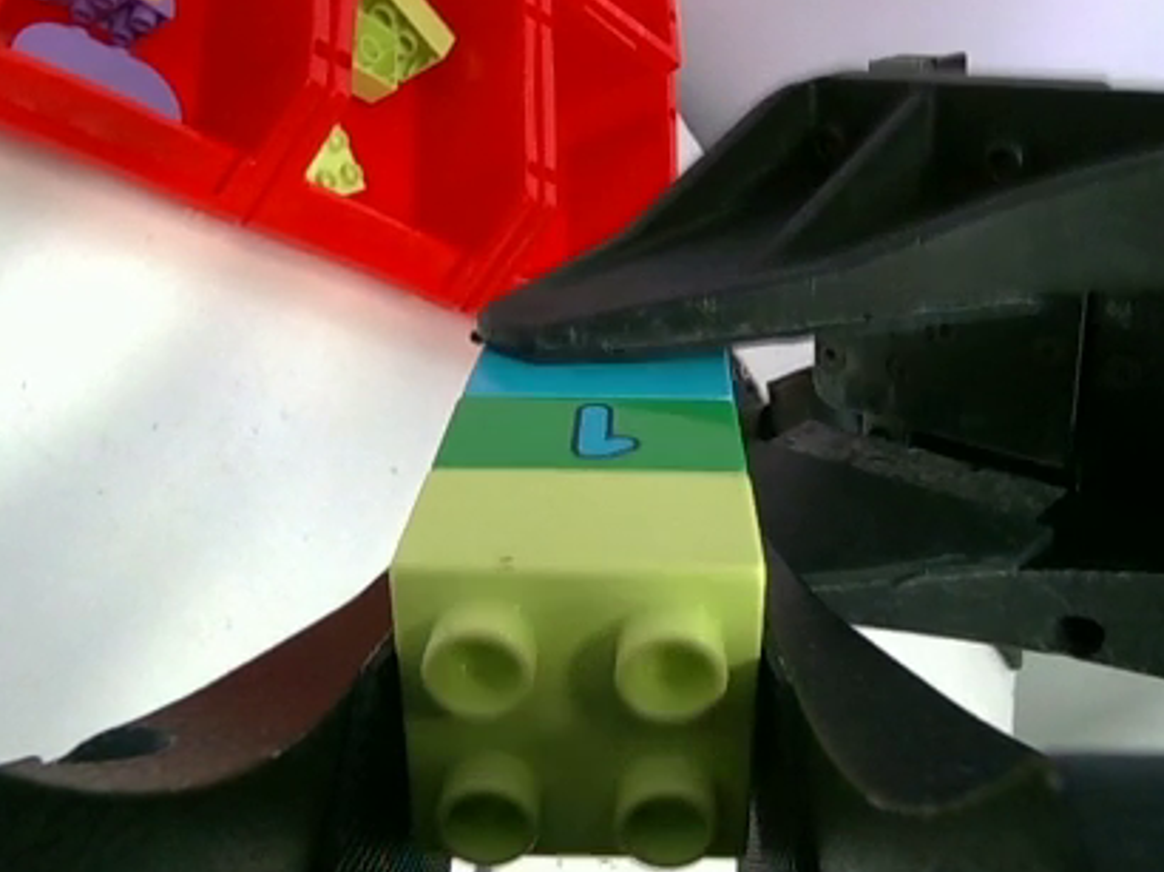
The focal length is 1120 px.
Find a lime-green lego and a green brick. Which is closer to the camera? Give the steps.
Lime-green lego: at (574, 603), depth ≈ 9.0 cm
Green brick: at (498, 433), depth ≈ 11.5 cm
Comparison: 9.0 < 11.5
Closer: lime-green lego
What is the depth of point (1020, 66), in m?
0.754
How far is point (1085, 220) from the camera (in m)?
0.131
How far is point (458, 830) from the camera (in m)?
0.096
